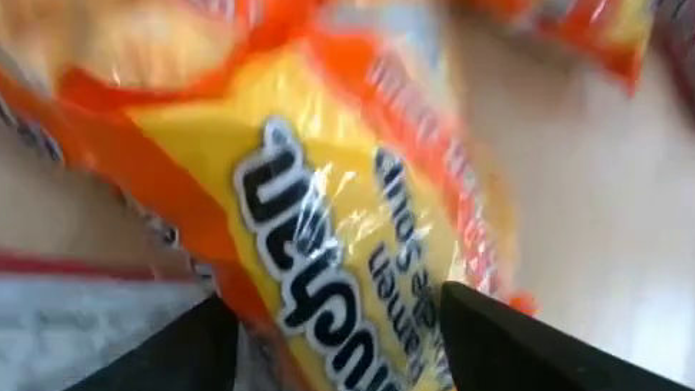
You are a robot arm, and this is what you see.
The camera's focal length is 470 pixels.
Should the gripper go up or down in the onboard camera view so it's aimed squarely at the packet at (592, 12)? Should be up.
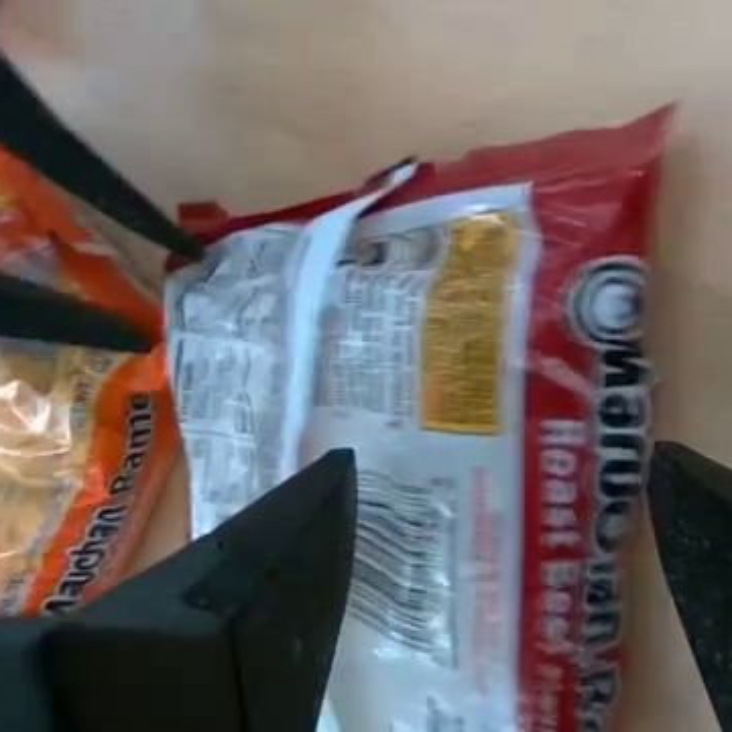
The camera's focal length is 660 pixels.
Should the gripper go up or down in the onboard camera view so it's aimed squarely at the red-and-white packet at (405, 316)? Should be up.
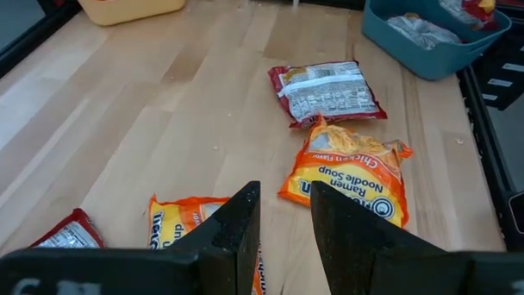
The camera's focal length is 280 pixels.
Should the gripper go up or down in the onboard camera view so it's aimed squarely at the teal bin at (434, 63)? Should be up.
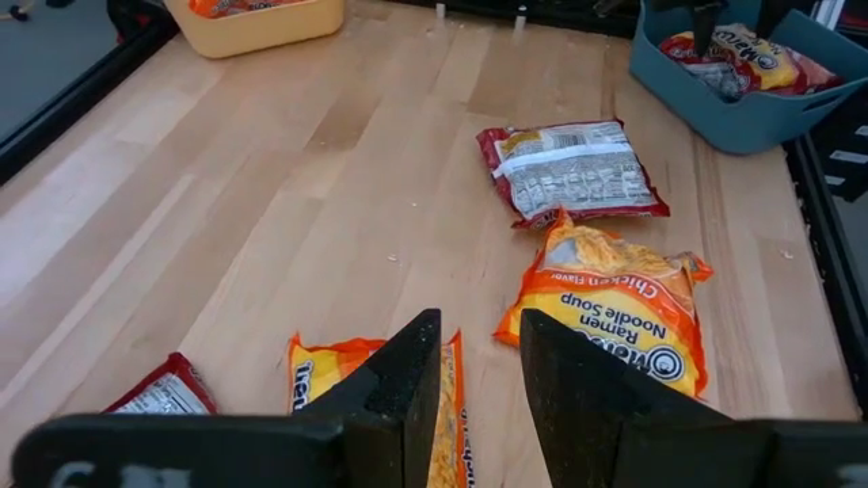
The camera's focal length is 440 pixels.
Should the gripper go up or down in the onboard camera view so it's aimed squarely at the teal bin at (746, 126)? Should be up.
